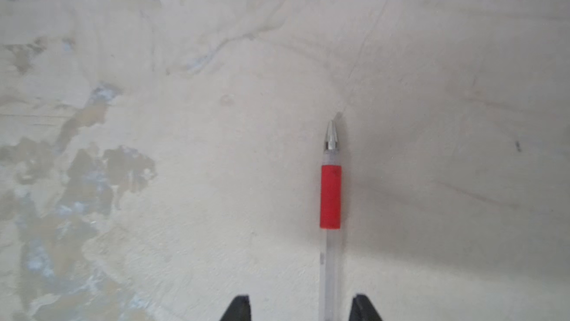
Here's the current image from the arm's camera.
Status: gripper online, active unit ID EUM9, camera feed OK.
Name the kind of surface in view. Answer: A pale, worn surface with patchy marks.
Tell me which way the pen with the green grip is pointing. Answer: The grip is red, not green; its tip points up.
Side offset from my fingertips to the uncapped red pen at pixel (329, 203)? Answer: right by 16mm
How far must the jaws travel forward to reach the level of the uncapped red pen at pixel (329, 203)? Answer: about 59mm
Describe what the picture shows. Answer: A clear pen with a red grip and a silver tip lies on a pale, worn surface, with two dark gripper tips at the bottom edge.
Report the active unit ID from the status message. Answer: EUM9
